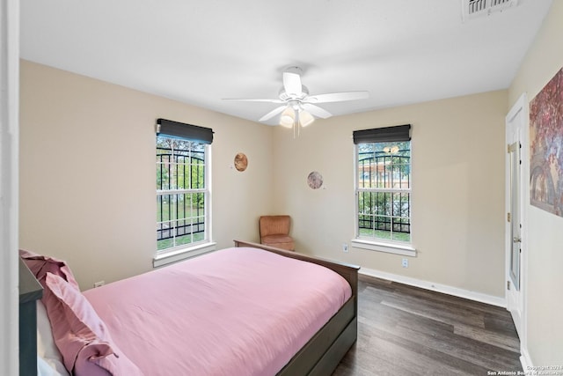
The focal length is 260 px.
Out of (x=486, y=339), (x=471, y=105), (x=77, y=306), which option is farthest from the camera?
(x=471, y=105)

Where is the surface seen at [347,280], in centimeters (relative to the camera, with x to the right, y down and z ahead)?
(60, 84, 239)

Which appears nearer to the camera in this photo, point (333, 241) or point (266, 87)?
point (266, 87)

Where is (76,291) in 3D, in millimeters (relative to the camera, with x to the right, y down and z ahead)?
(-1205, 606, 1548)

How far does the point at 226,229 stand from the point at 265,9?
3.10m

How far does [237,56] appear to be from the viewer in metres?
2.16

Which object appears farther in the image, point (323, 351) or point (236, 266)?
point (236, 266)

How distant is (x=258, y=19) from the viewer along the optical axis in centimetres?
169

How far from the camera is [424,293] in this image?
3289 mm

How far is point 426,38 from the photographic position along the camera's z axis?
190 cm

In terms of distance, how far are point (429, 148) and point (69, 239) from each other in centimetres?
414

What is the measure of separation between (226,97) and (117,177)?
1.52 metres

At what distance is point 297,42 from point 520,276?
9.17 feet

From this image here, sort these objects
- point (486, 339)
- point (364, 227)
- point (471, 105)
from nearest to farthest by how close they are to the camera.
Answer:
point (486, 339) < point (471, 105) < point (364, 227)

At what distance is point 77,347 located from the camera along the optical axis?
1008 mm

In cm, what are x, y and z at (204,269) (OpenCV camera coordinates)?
(-71, 76, 244)

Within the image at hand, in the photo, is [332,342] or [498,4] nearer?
[498,4]

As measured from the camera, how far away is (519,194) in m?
2.44

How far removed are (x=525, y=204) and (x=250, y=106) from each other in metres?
3.06

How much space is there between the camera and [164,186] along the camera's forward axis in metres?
3.36

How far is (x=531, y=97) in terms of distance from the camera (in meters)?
1.94

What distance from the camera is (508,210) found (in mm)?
2854

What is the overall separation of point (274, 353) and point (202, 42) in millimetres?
2138
